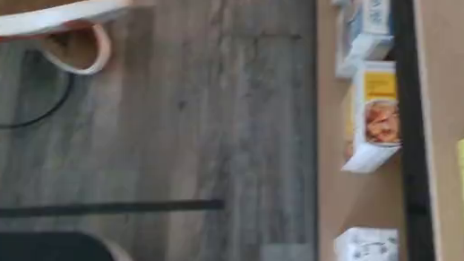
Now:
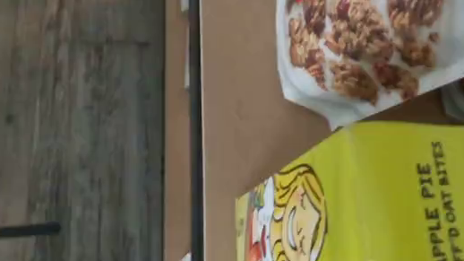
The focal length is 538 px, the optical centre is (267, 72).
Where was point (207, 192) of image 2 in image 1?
[430, 134]
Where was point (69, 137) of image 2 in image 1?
[231, 121]
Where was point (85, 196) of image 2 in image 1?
[246, 175]
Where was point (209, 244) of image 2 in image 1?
[435, 178]
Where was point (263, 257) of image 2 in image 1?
out of view
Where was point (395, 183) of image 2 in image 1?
out of view
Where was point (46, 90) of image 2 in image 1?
[211, 78]
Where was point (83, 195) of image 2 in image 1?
[245, 174]
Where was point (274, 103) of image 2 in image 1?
out of view
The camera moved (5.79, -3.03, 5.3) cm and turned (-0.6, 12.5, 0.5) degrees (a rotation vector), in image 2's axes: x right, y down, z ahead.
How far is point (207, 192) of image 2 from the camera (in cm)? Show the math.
In image 1: (430, 134)
Lens distortion: small
With the camera's turn undone = (430, 134) rotated by (0.6, -12.5, -0.5) degrees = (308, 125)
Disparity in x = 308 − 207 = 101 px
Pixels from centre = 308 − 267 = 41 px
Depth = (focal length × move right − pixels from centre × move ahead) ÷ disparity = (538 × 5.79 − 41 × 5.3) ÷ 101 = (3115.02 − 217.3) ÷ 101 = 2897.72 ÷ 101 = 28.7 cm
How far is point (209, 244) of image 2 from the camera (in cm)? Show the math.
In image 1: (435, 178)
Lens distortion: small
With the camera's turn undone = (435, 178) rotated by (0.6, -12.5, -0.5) degrees = (313, 167)
Disparity in x = 313 − 209 = 104 px
Pixels from centre = 313 − 267 = 46 px
Depth = (focal length × move right − pixels from centre × move ahead) ÷ disparity = (538 × 5.79 − 46 × 5.3) ÷ 104 = (3115.02 − 243.8) ÷ 104 = 2871.22 ÷ 104 = 27.6 cm
